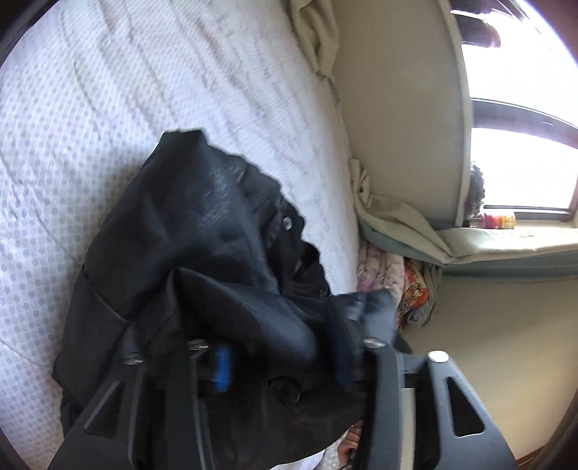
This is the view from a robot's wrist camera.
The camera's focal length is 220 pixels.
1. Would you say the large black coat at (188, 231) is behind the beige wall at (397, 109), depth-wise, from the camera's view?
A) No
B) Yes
A) No
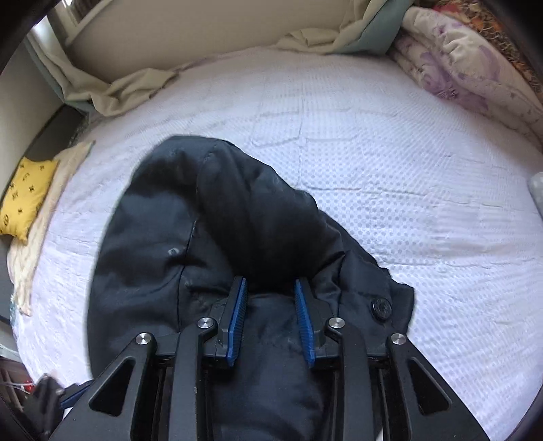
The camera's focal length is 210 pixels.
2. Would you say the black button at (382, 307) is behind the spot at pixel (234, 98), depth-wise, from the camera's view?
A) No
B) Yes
A) No
